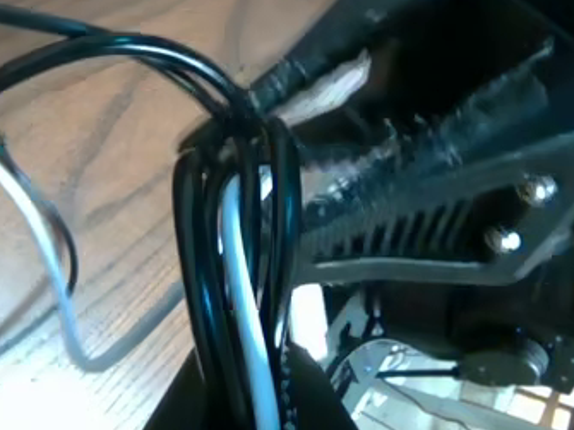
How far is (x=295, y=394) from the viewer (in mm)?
76

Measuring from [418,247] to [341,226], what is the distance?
25mm

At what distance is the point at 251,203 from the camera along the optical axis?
0.087m

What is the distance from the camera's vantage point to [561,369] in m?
0.317

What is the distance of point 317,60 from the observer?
0.444 feet

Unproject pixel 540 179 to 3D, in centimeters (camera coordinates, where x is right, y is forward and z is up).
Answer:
(5.1, 11.4, 0.7)

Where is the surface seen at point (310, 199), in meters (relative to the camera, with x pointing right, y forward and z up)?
(0.005, 0.113, 0.003)

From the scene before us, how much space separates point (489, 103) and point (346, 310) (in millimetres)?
292

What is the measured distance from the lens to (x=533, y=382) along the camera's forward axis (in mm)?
323

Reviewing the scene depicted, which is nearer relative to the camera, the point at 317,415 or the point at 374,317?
the point at 317,415

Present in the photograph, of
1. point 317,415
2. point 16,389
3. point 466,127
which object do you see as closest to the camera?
point 317,415

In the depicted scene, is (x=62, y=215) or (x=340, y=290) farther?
(x=340, y=290)

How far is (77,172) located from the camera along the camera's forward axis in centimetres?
26.3

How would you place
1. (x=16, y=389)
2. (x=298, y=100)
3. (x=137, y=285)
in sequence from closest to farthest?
(x=298, y=100) < (x=16, y=389) < (x=137, y=285)

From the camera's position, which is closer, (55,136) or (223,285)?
(223,285)

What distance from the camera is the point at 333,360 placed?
0.388 metres

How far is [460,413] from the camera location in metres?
1.913

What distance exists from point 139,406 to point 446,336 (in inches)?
7.33

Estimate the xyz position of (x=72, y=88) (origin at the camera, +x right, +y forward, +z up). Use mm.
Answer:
(-103, 257, 61)

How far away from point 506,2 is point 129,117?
0.207m

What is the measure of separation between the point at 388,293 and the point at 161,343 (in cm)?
15.7

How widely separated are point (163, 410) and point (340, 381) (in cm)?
33.5

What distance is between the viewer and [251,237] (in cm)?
8.7
